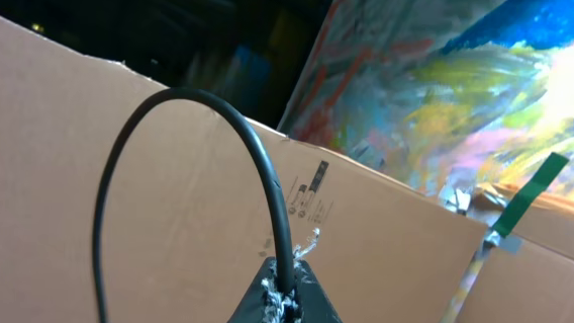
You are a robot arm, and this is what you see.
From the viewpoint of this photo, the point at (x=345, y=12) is 224.3 cm away.
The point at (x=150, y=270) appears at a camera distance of 57.0 cm.
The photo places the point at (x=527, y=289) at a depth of 84.7 cm.
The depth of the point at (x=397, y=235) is 78.2 cm.
